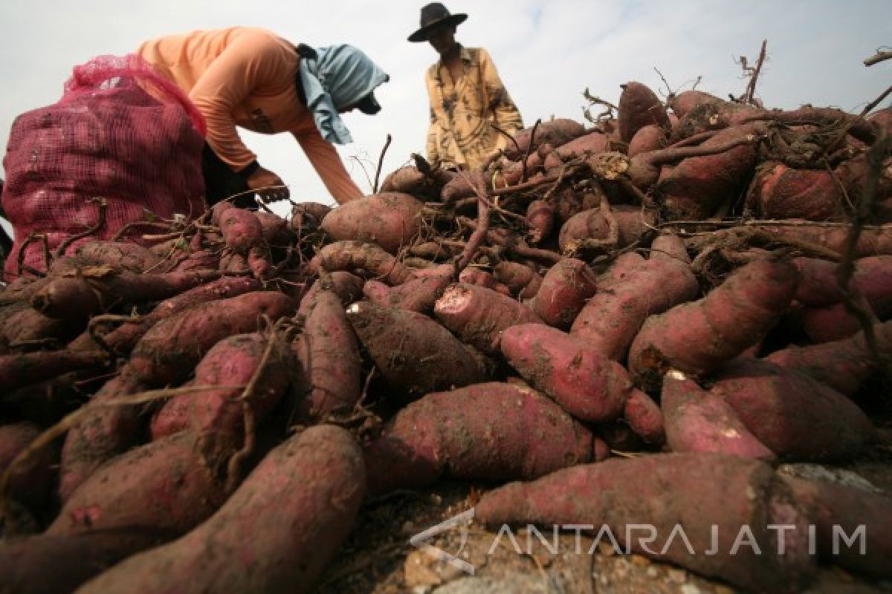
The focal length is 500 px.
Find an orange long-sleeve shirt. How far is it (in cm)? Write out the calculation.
Location: (246, 94)
Endpoints: (168, 36), (362, 194)
Size in the image = √((362 − 168)² + (194 − 36)²) = 250 px
True size ≈ 78.7 cm
Distance = focal length × true size ÷ size in the image = 500 × 78.7 ÷ 250 = 157.4 cm
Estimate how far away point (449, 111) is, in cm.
201.4
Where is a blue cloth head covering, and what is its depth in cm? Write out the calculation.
Location: (337, 86)
Endpoints: (322, 137), (348, 45)
Size in the image = √((348 − 322)² + (137 − 45)²) = 96 px
True size ≈ 33.5 cm
Distance = focal length × true size ÷ size in the image = 500 × 33.5 ÷ 96 = 174.5 cm
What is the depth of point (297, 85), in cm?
170.4
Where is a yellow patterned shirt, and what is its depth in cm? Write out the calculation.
Location: (468, 112)
Endpoints: (462, 168), (476, 48)
Size in the image = √((476 − 462)² + (168 − 48)²) = 121 px
True size ≈ 47.6 cm
Distance = focal length × true size ÷ size in the image = 500 × 47.6 ÷ 121 = 196.7 cm
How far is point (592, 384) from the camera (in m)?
0.74
